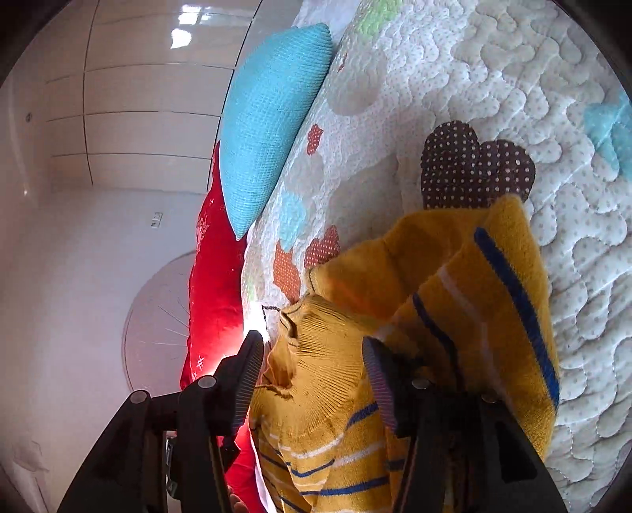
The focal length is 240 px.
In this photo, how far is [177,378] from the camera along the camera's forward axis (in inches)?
47.58

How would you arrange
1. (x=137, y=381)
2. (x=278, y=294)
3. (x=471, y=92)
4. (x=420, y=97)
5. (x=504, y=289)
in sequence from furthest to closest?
(x=137, y=381) → (x=278, y=294) → (x=420, y=97) → (x=471, y=92) → (x=504, y=289)

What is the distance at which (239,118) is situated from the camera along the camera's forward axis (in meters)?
0.316

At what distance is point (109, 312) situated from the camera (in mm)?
1207

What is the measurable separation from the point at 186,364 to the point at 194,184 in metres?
1.709

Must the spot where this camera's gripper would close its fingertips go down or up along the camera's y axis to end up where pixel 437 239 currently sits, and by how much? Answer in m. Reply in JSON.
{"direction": "up", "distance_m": 0.053}

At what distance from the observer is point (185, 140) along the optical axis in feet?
5.287

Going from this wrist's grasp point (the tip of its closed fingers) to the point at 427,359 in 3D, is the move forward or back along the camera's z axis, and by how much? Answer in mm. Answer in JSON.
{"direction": "back", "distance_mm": 28}

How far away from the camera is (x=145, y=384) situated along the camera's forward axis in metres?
1.087

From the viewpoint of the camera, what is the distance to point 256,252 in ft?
1.640

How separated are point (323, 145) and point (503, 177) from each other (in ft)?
0.688

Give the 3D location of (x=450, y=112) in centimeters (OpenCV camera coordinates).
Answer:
(8.2, -9.5, 10.4)

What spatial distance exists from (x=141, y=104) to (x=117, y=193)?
3.128ft

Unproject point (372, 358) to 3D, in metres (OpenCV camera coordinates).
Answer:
(0.027, 0.038, 0.100)

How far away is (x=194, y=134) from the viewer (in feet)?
5.233

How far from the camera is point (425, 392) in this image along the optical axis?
0.073 m

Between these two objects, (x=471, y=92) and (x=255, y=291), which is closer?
(x=471, y=92)

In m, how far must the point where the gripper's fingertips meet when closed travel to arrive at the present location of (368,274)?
0.058

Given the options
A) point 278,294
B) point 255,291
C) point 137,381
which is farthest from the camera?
point 137,381

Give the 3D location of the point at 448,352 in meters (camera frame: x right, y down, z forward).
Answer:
(0.062, 0.037, 0.093)

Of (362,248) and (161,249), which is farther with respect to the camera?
(161,249)

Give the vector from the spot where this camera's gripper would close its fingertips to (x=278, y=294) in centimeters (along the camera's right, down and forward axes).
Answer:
(-5.7, 0.1, 27.3)

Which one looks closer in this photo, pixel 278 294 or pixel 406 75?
pixel 406 75

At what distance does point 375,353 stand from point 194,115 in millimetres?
2069

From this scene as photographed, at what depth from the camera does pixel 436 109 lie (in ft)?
0.368

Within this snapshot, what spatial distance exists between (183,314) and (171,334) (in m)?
0.173

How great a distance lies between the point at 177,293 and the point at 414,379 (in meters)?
1.754
